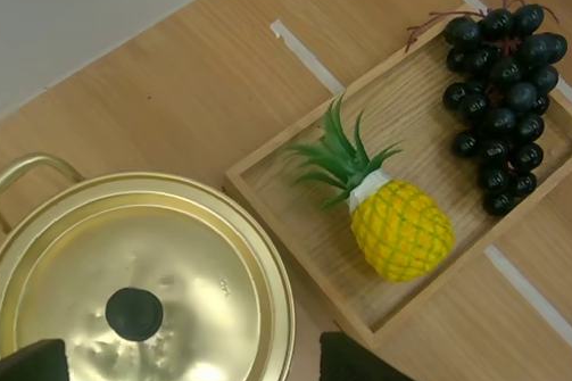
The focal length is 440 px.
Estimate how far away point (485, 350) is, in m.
0.32
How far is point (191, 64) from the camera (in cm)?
36.2
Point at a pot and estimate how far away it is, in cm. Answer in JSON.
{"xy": [148, 270], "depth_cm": 24.4}
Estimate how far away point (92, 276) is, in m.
0.24
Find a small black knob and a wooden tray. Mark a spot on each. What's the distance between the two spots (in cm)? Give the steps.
Small black knob: at (135, 312), depth ~ 21.2 cm
Wooden tray: at (398, 96), depth ~ 36.2 cm
Offset in the image plane ~ 23.9 cm
Depth offset = 36.2 - 21.2 = 15.0 cm
Total distance = sqrt(offset in the image plane**2 + depth offset**2) = sqrt(23.9**2 + 15.0**2) = 28.2 cm
